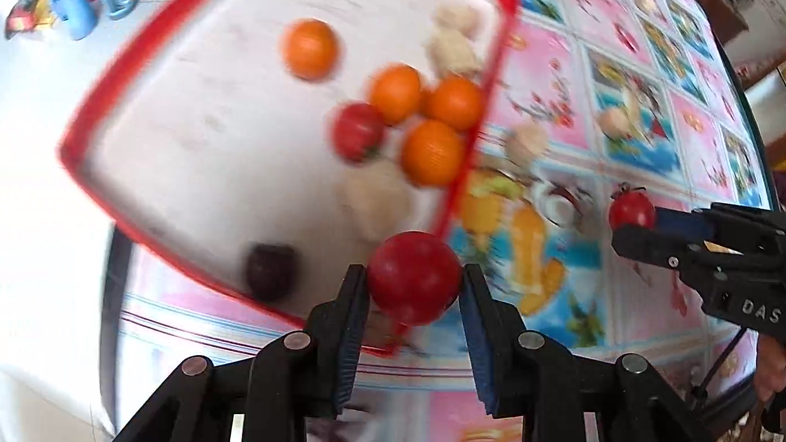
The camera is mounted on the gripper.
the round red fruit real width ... 3.1cm.
